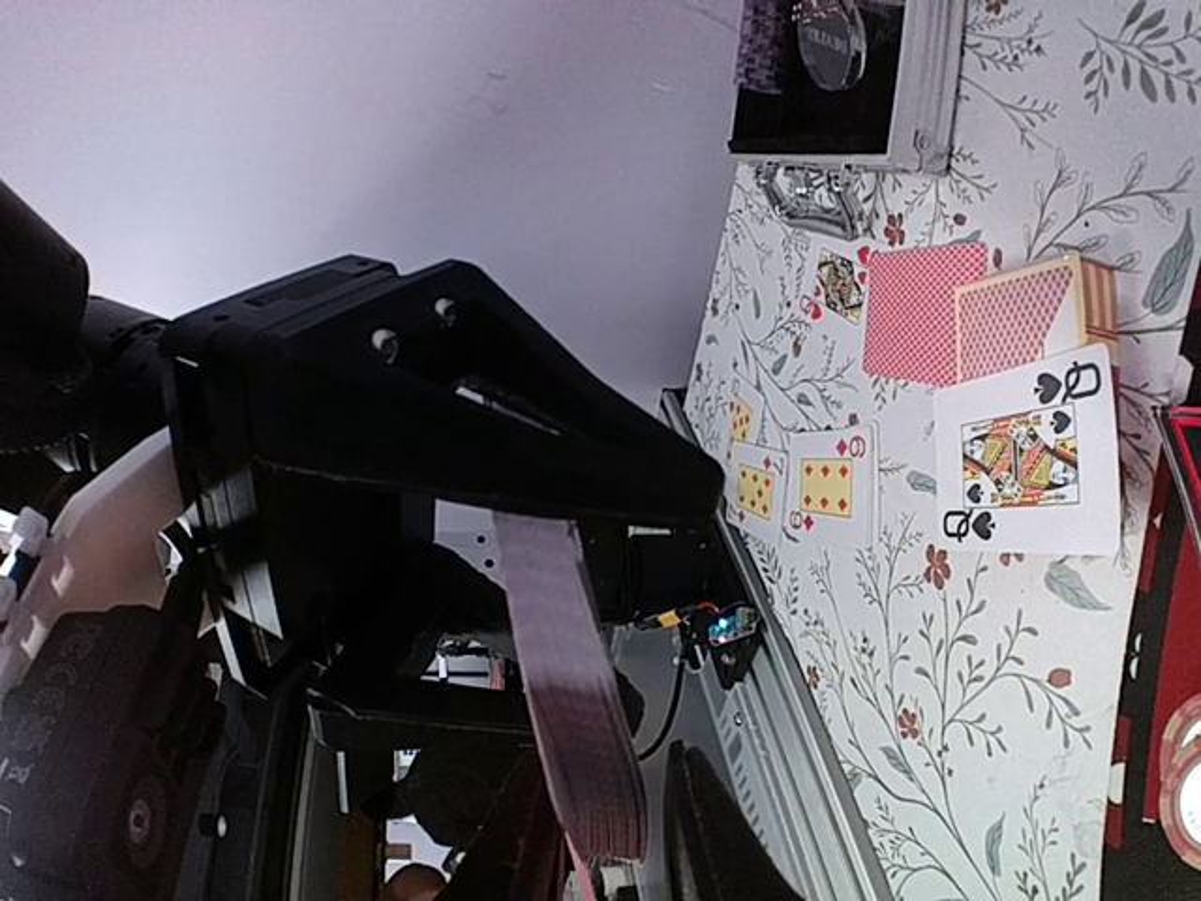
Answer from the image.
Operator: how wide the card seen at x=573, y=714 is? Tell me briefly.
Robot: 12 millimetres
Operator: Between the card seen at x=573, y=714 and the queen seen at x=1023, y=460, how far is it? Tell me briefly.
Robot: ~181 millimetres
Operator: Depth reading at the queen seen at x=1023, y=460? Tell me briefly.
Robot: Somewhere near 182 millimetres.
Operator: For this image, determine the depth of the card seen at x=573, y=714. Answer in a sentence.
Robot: The depth is 76 millimetres.
